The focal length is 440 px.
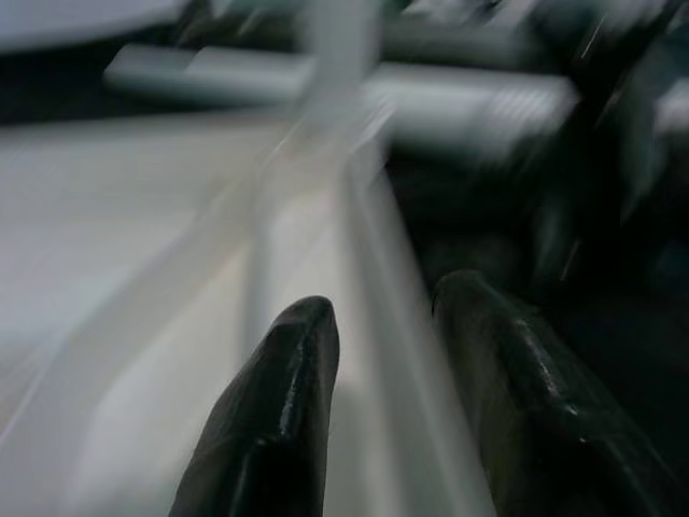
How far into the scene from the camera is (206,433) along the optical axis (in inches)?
2.48

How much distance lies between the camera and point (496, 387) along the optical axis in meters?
0.068

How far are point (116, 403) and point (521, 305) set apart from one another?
151mm

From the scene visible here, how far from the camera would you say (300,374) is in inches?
2.71

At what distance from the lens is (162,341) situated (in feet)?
0.588

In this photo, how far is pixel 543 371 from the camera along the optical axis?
0.207ft

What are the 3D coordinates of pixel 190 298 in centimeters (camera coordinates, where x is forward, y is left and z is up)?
(19.1, 6.9, -1.7)

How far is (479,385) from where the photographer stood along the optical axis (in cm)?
7.4

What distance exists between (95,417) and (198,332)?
47 millimetres

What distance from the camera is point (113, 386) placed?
0.166m

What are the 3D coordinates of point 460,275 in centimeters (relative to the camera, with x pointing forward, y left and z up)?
(9.7, -2.5, -0.3)

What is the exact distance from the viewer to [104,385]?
16.5 cm

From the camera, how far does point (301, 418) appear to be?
0.208 feet

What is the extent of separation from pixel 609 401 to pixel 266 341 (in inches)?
2.10

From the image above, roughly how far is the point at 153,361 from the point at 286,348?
4.90 inches

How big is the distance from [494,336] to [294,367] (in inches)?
1.31

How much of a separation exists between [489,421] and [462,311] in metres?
0.021

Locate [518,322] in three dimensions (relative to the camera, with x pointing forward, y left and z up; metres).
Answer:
(0.072, -0.028, -0.010)
